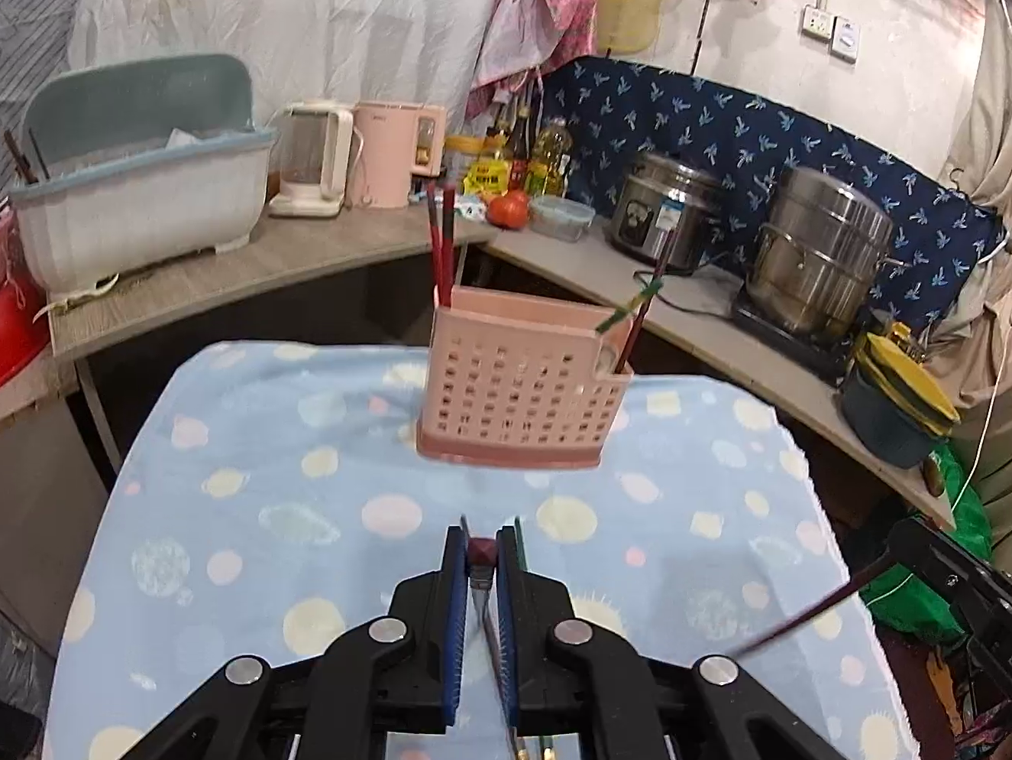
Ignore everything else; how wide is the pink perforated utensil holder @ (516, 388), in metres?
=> approximately 0.179 m
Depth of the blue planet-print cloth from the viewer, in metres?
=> approximately 0.365 m
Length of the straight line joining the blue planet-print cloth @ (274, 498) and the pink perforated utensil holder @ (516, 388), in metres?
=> approximately 0.227 m
